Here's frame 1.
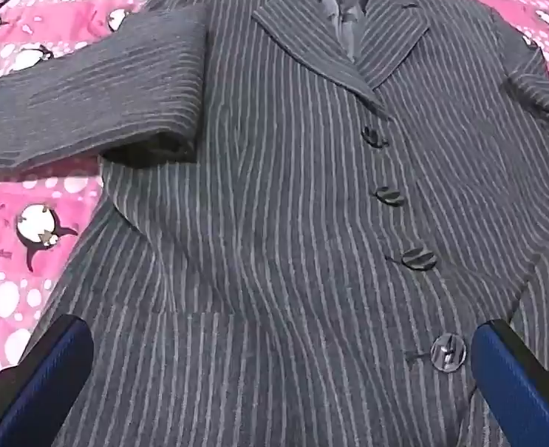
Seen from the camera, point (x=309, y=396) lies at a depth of 21.7 centimetres.
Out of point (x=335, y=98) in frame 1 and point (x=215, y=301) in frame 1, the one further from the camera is point (x=335, y=98) in frame 1.
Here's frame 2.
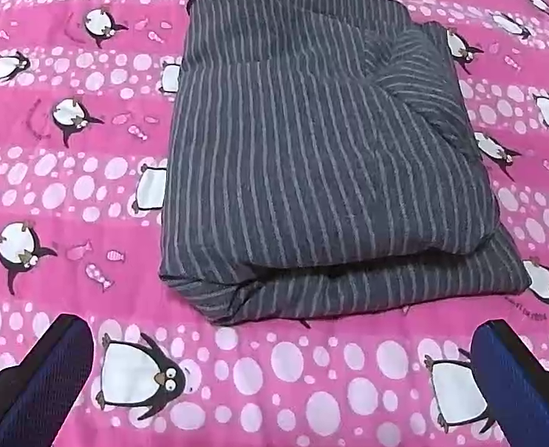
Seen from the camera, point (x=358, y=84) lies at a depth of 32.4 centimetres.
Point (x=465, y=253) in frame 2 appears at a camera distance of 24.3 centimetres.
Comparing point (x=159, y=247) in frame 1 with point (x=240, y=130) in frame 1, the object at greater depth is point (x=240, y=130) in frame 1.
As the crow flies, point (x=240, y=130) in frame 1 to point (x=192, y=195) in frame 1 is 8.2 centimetres.
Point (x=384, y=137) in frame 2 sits 27.4 centimetres from the camera.
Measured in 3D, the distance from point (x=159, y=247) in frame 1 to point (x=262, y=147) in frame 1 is 12.1 centimetres.
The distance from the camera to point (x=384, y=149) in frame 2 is 26.5 centimetres.
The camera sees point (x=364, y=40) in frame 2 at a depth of 39.2 centimetres.
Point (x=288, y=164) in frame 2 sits 27.0 centimetres from the camera.
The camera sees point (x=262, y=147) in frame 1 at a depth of 34.3 centimetres.
